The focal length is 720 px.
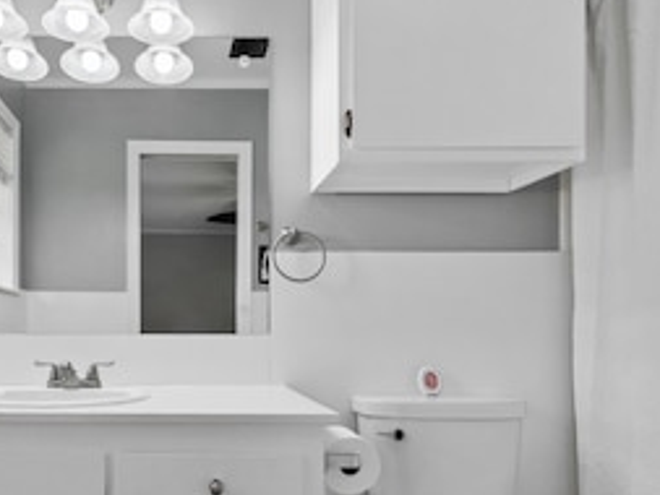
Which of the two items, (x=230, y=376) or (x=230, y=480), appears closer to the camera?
(x=230, y=480)

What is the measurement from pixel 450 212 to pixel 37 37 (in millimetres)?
1310

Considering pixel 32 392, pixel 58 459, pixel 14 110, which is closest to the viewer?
pixel 58 459

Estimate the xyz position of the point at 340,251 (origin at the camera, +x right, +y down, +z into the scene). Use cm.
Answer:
(1, 2, 217)

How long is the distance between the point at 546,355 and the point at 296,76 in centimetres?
110

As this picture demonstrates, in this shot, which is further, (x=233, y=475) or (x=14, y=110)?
(x=14, y=110)

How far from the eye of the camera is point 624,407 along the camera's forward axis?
6.59ft

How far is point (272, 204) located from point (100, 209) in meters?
0.50

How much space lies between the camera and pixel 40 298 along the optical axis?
1919mm

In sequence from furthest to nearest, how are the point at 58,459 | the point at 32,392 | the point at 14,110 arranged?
the point at 14,110 → the point at 32,392 → the point at 58,459

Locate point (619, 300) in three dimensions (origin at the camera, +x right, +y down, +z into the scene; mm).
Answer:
(724, 154, 2043)

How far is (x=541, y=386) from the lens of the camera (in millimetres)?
2232

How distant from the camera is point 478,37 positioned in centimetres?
185

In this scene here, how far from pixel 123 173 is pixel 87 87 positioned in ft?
0.88

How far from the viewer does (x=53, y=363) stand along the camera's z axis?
1.90m

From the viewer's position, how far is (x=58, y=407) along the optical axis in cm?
140

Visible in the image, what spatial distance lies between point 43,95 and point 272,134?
671 mm

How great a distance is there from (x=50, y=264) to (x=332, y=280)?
2.68 feet

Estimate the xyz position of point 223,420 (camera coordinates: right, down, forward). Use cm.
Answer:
(-22, 34, 137)

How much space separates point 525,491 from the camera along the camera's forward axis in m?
2.18

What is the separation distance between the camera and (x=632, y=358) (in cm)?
198

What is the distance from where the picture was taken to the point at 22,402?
1.50 metres

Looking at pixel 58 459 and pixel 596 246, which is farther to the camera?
pixel 596 246
